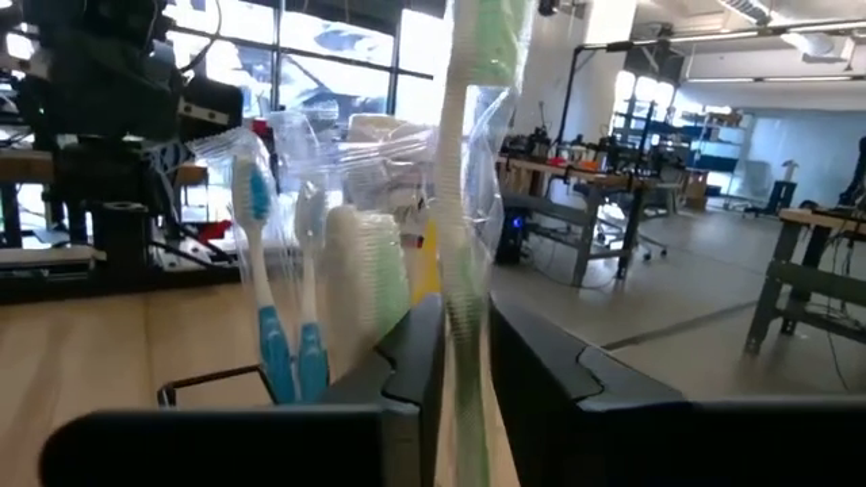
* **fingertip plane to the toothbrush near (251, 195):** 3.0in
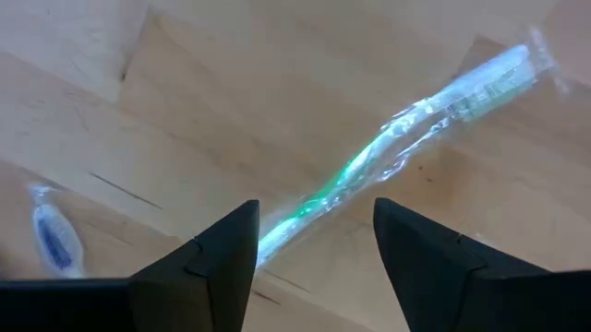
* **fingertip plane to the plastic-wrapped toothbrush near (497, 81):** 1.0in
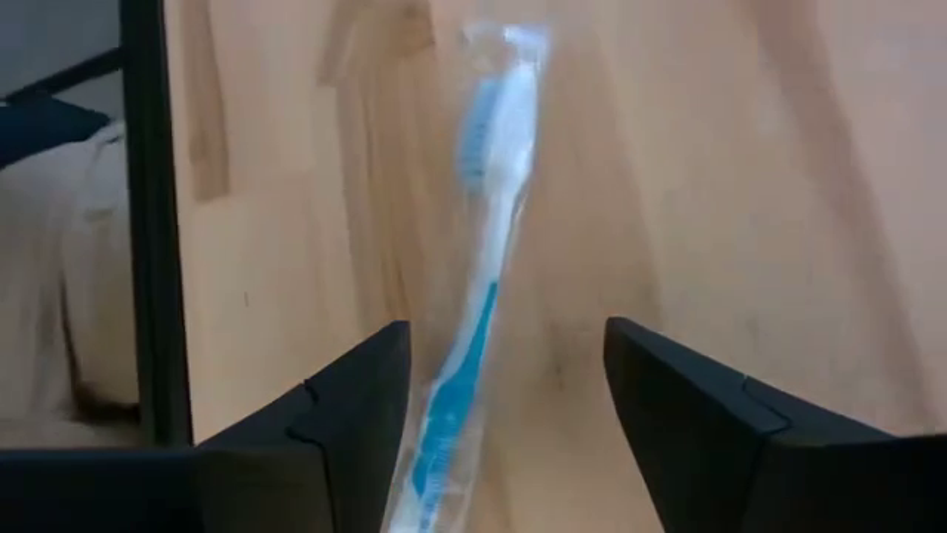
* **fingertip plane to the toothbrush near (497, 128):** 1.4in
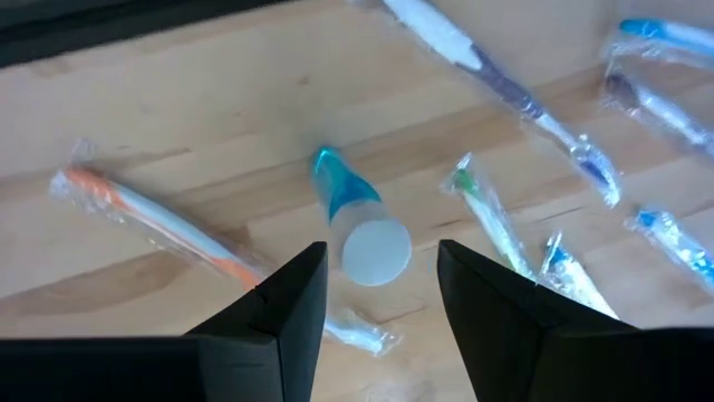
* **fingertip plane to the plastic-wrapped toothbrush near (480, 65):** 4.0in
